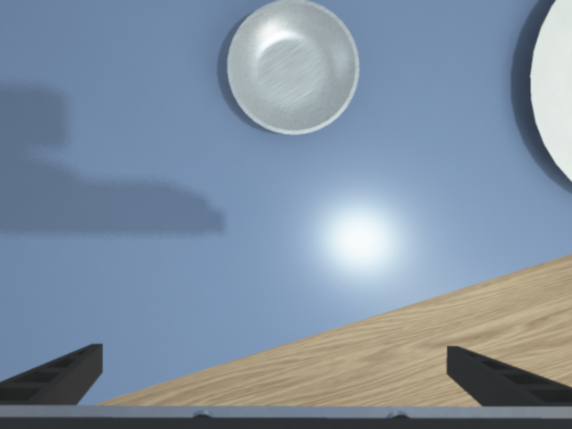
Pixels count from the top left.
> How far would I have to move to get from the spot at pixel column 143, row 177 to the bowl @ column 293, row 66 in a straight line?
15cm
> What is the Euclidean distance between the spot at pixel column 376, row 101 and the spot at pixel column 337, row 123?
4cm
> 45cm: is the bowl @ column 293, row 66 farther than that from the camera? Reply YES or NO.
NO
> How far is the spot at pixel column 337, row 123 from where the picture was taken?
30cm
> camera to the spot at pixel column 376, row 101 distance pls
30cm
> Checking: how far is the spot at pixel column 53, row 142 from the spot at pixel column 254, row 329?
22cm
